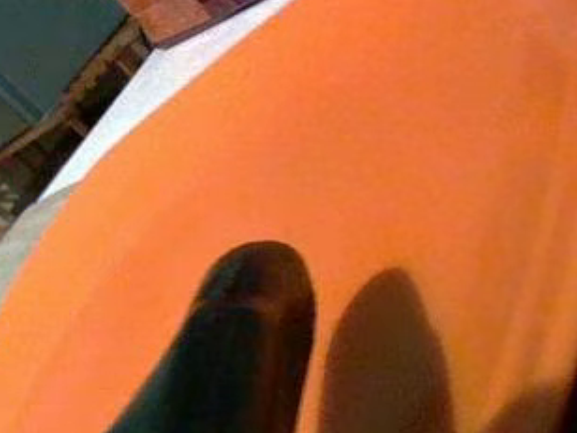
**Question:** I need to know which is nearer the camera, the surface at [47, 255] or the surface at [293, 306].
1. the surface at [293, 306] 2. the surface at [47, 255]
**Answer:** 1.

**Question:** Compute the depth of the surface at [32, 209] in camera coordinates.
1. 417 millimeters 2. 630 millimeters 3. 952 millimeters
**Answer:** 1.

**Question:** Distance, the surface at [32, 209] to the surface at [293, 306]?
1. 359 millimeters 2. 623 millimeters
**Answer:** 1.

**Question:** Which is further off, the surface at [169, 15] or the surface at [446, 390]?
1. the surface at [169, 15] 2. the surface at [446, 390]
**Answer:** 1.

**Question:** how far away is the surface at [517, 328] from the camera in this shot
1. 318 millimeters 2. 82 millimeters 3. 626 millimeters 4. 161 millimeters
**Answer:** 2.

